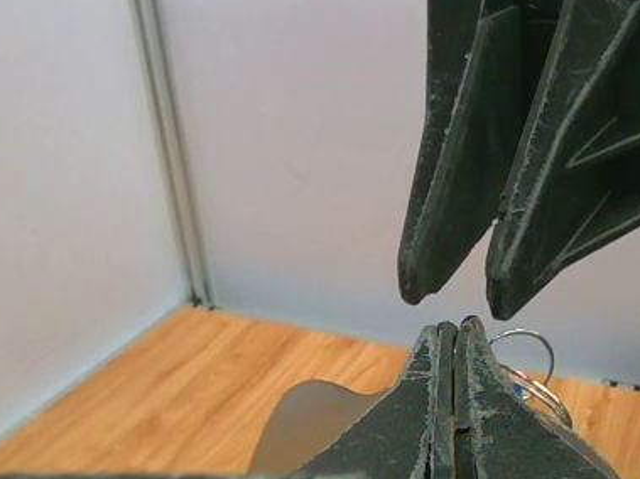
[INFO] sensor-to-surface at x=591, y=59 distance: 16 centimeters
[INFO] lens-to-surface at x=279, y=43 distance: 96 centimeters
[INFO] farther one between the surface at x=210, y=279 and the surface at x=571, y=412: the surface at x=210, y=279
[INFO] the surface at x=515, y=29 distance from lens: 19 centimeters
